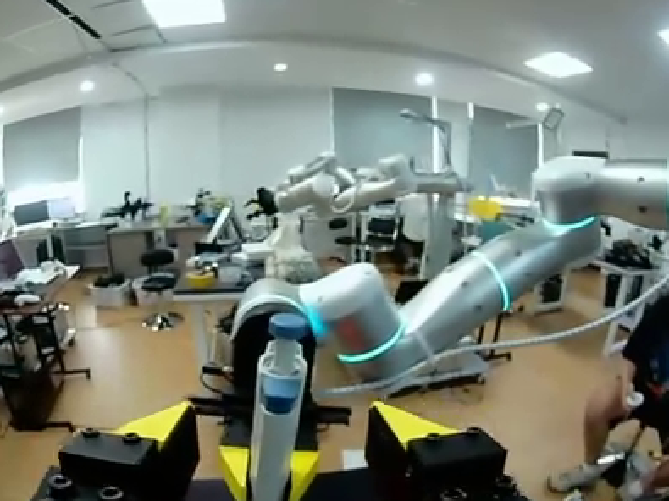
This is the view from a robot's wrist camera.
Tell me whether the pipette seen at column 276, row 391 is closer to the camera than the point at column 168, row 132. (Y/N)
Y

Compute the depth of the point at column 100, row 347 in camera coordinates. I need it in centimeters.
224.1

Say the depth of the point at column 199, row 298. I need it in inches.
54.8

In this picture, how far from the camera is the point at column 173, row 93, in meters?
4.367

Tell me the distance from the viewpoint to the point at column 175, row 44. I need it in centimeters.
281.7

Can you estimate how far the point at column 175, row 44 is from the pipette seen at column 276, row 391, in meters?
3.671

